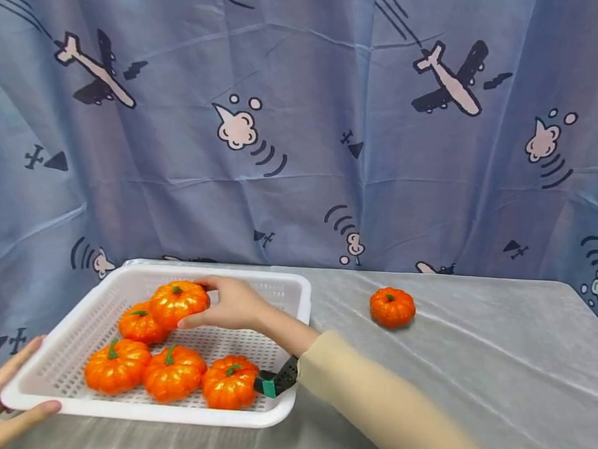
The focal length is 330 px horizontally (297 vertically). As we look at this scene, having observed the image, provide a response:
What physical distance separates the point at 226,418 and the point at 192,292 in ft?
0.653

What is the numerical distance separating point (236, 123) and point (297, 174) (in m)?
0.153

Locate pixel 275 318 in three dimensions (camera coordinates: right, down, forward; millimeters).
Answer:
(-28, 131, 421)

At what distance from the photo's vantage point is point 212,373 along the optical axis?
1.584 feet

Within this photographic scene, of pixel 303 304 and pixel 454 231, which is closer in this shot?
pixel 303 304

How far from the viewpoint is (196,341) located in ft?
1.966

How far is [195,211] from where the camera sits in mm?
707

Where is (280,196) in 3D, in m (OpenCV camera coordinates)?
(-0.037, -0.066, 0.702)

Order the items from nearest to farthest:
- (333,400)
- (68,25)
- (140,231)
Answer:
(333,400) < (68,25) < (140,231)

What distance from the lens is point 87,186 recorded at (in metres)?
0.654

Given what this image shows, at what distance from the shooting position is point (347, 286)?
70.1cm

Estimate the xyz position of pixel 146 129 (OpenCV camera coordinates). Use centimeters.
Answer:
(-27.4, -19.1, 63.3)

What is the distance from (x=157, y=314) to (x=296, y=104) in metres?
0.442

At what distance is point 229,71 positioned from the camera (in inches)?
22.71

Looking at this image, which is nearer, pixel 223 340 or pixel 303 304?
pixel 303 304

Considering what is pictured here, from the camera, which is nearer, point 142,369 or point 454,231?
point 142,369

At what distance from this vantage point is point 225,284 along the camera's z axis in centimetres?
48.6

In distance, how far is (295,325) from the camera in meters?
0.419

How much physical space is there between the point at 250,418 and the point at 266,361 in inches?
6.43

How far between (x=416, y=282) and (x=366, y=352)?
0.232m

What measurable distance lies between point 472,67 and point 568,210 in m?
0.392

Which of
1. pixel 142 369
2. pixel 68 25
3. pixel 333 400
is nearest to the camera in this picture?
pixel 333 400

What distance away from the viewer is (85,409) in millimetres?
409
